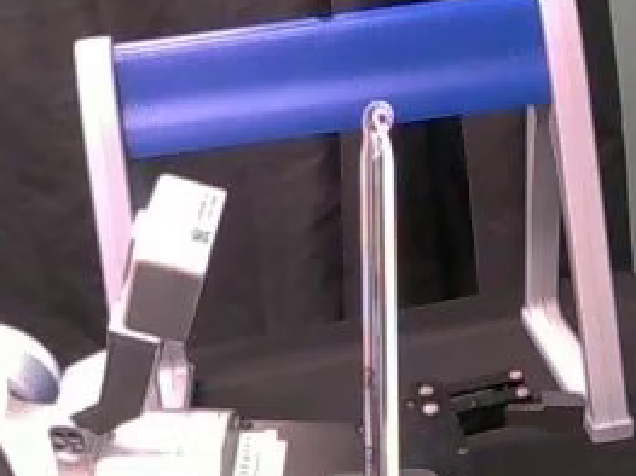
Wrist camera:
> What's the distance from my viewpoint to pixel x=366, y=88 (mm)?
563mm
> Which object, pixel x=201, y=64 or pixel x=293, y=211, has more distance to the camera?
pixel x=293, y=211
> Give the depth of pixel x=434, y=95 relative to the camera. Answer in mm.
566mm
